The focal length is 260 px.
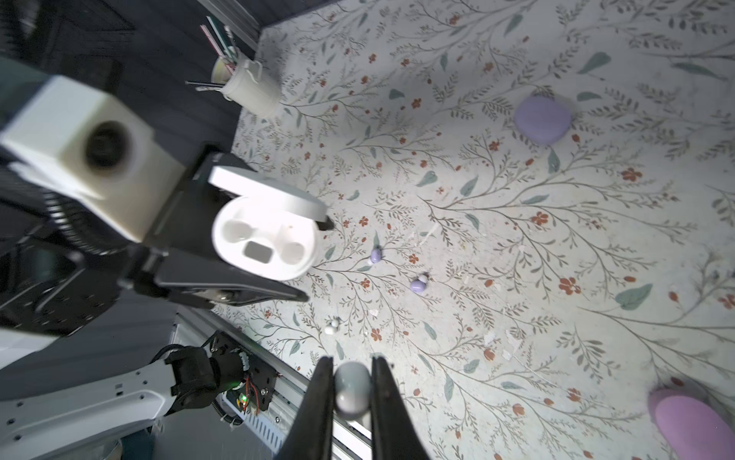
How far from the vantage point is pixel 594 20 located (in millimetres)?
311

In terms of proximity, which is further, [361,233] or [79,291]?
[361,233]

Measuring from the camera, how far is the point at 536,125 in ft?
0.998

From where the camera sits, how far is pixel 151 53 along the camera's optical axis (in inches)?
22.39

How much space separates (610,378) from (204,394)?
0.554m

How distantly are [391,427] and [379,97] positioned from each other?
1.569ft

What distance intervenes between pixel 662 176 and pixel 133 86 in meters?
0.874

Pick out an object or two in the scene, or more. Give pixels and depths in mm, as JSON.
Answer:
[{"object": "open white charging case", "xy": [265, 239], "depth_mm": 140}, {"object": "white earbud", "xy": [352, 392], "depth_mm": 82}]

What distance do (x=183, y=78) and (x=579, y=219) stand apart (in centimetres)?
81.8

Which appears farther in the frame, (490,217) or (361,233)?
(361,233)

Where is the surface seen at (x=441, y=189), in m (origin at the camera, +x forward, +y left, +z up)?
(0.377, -0.126, 0.049)

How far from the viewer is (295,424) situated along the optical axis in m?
0.064

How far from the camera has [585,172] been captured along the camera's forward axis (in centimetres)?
29.4

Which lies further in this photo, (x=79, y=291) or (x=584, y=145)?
(x=584, y=145)

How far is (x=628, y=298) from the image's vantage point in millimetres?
260

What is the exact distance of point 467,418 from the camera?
0.316 meters

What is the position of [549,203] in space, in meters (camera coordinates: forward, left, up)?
(0.307, -0.231, 0.025)

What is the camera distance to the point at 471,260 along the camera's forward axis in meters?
0.341
